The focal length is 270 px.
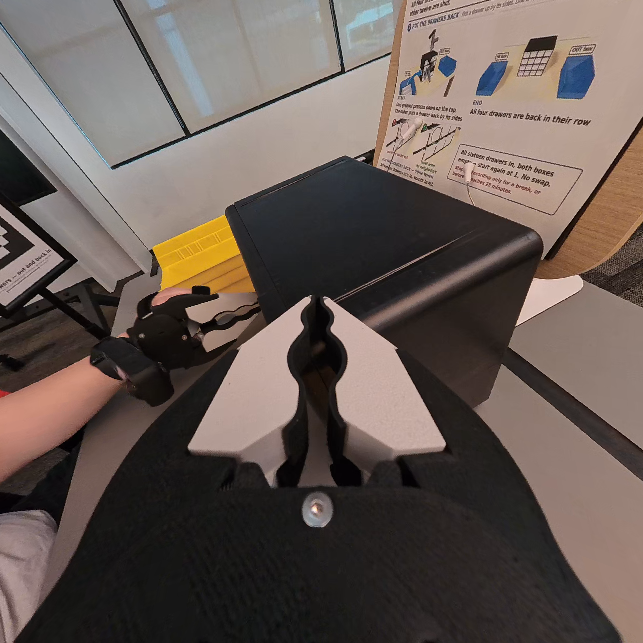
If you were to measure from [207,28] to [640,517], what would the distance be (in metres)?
3.215

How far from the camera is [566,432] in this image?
26.4 centimetres

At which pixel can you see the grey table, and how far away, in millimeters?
(574, 348), 314 millimeters

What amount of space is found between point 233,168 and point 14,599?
9.643 feet

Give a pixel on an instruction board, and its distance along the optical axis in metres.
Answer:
[504,104], 0.239 metres

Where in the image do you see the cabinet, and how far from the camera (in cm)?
(382, 243), 18.2 cm

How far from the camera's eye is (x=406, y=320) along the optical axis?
146 mm

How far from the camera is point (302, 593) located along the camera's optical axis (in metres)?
0.041

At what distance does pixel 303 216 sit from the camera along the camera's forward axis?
24.2 cm

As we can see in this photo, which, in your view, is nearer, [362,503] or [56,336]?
[362,503]

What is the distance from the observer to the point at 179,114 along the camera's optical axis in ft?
7.423

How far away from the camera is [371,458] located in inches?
2.67

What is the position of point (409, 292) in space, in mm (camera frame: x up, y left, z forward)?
(16, -48, 148)

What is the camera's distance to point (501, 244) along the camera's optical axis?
153mm

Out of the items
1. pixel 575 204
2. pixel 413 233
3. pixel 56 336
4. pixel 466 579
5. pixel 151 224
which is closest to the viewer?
pixel 466 579

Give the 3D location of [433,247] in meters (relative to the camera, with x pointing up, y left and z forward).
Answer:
(0.045, -0.069, 0.166)

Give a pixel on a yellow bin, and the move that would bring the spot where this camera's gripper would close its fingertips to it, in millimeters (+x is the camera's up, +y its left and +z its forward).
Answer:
[202, 257], offset (139, 283, 490)

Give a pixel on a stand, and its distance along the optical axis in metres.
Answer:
(20, 264), 0.741 metres

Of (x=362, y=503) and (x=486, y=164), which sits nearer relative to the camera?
(x=362, y=503)

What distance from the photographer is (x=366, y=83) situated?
2606 millimetres

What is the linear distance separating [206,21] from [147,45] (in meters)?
0.475

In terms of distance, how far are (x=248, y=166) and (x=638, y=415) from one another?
3039 millimetres
